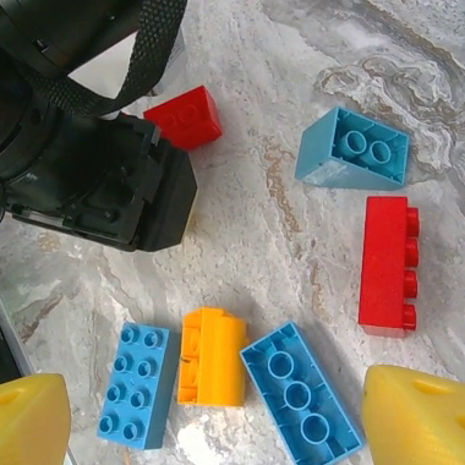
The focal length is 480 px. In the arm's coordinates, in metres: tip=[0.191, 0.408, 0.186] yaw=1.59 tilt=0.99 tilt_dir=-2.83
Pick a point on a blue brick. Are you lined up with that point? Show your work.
Blue brick: at (318, 431)
Where the gripper would land, going straight down: (348, 428)
Gap right in the picture ≈ -0.013 m
Gap up in the picture ≈ -0.001 m
Picture right, in the arm's axes = (cos(yaw), sin(yaw)) = (cos(1.59), sin(1.59)) = (-0.019, 1.000)
Picture up, in the arm's axes = (-sin(yaw), cos(yaw)) = (-1.000, -0.019)
Move = gap right · picture right + gap up · picture up = -0.013 · (-0.019, 1.000) + (-0.001) · (-1.000, -0.019) = (0.001, -0.013) m
Goal = tip + move = (0.191, 0.408) + (0.001, -0.013) = (0.192, 0.395) m
Distance to move = √(0.001² + (-0.013)²) = 0.013 m
Lined up (within 0.02 m)? 0.013 < 0.02, so yes
